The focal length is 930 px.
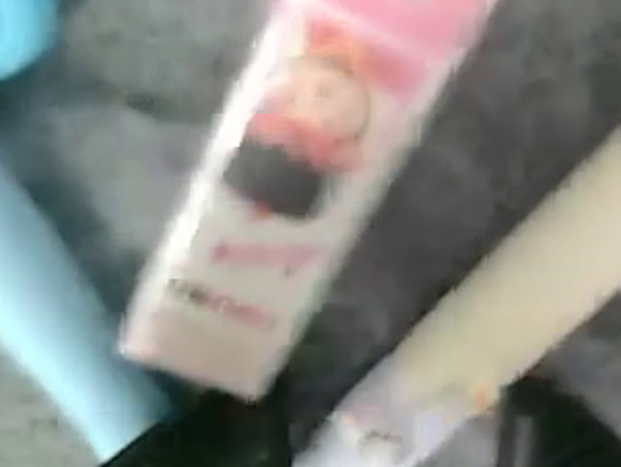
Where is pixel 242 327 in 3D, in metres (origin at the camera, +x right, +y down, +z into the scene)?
(-0.007, 0.010, 0.099)

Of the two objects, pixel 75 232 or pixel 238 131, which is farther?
pixel 75 232

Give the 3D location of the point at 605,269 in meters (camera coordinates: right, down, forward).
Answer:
(0.031, 0.004, 0.097)

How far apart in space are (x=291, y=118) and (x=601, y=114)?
3.3 cm

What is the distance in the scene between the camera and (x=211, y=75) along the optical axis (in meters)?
0.095

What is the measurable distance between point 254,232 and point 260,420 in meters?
0.035

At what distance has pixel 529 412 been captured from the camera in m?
0.112

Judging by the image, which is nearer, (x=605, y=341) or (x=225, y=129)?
(x=225, y=129)

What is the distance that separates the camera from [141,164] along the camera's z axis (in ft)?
0.331

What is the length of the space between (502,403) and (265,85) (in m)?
0.055

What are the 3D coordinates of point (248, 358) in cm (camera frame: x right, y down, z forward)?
(-0.7, 1.4, 10.1)

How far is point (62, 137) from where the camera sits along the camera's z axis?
10.0cm

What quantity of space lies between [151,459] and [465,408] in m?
0.037

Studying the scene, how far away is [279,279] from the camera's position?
9.5 cm

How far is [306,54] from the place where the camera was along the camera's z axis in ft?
0.267

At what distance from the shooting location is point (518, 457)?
11.0cm

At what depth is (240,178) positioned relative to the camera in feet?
0.291

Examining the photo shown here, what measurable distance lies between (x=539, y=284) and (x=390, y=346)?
0.077ft

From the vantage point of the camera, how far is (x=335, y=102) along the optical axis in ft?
0.275

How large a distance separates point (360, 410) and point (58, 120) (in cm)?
4.9
